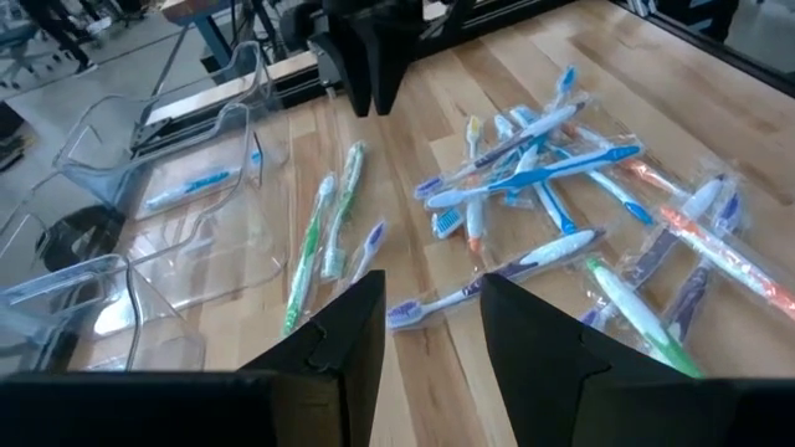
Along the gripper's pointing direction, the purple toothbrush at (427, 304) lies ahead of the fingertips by 184 millimetres.
